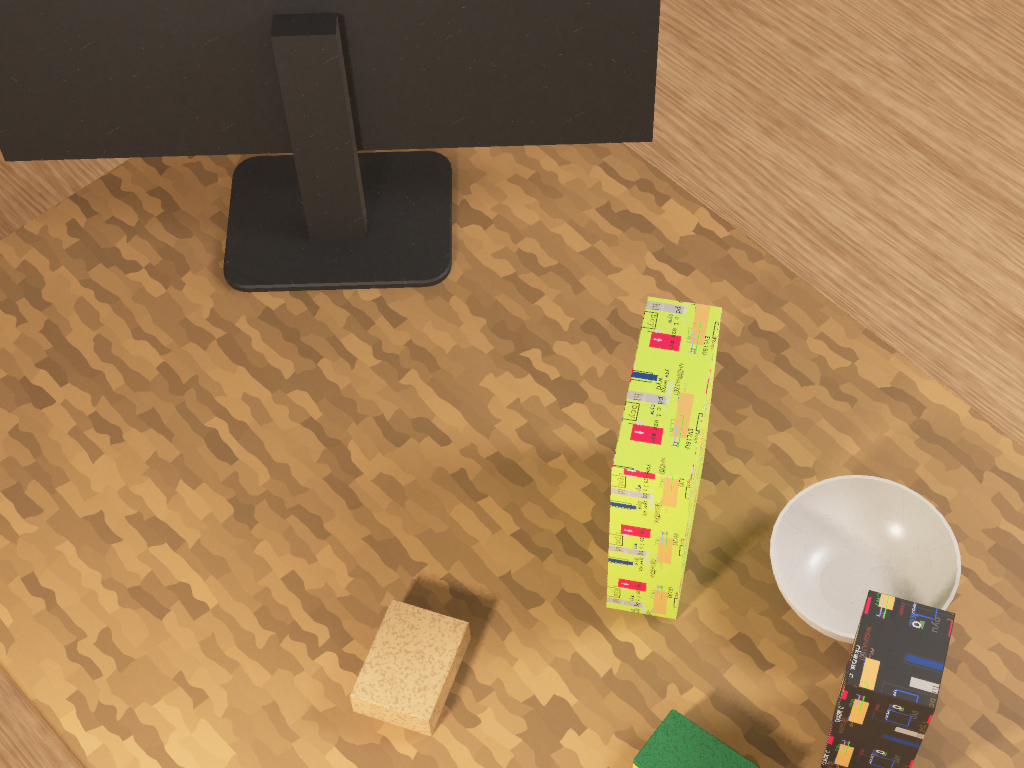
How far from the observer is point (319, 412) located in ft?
5.184

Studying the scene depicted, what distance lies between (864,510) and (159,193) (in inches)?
30.08

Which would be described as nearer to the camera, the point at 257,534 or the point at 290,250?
the point at 257,534

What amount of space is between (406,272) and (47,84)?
14.54 inches

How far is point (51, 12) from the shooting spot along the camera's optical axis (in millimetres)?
1471

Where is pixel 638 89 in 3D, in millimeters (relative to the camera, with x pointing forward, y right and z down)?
(1558, 114, -265)

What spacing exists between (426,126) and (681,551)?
486mm

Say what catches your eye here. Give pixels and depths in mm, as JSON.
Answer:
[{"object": "bowl", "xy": [861, 551], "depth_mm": 1478}, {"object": "monitor", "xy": [325, 109], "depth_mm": 1535}]

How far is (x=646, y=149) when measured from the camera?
2.582 metres

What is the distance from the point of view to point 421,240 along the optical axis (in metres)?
1.680

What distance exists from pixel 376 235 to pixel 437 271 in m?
0.076

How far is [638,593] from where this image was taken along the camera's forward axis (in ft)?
4.680

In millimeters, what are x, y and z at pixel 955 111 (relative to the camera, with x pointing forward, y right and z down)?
(2609, 667, -410)

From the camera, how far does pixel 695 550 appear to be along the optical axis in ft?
4.880

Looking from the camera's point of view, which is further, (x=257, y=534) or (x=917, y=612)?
(x=257, y=534)

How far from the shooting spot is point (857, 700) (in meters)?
1.261

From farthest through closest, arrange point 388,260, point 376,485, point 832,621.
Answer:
point 388,260, point 376,485, point 832,621

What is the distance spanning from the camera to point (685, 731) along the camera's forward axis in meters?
1.358
